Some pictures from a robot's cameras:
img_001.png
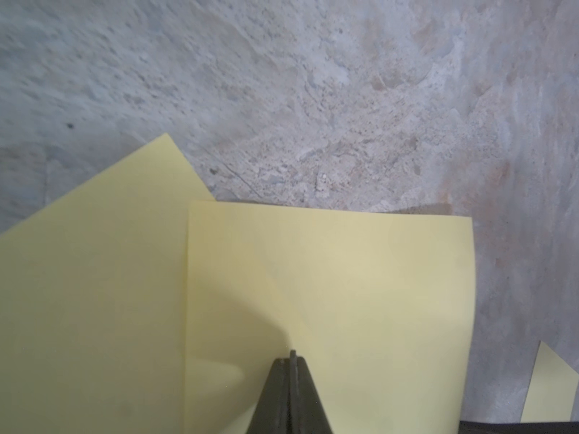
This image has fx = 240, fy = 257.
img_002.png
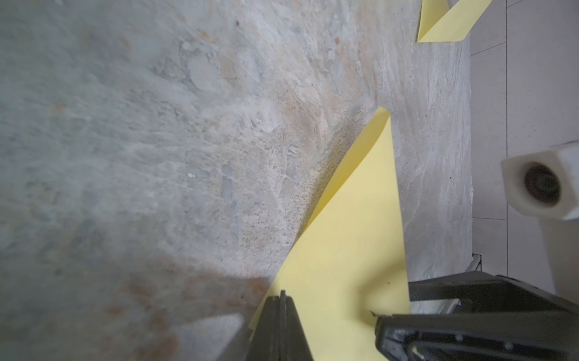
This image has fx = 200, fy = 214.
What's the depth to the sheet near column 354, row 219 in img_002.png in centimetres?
11.6 cm, roughly.
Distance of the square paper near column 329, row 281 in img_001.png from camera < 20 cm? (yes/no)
Yes.
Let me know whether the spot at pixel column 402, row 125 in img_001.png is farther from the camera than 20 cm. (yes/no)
No.
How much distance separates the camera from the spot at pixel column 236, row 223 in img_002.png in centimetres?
It's roughly 8.1 cm from the lens.
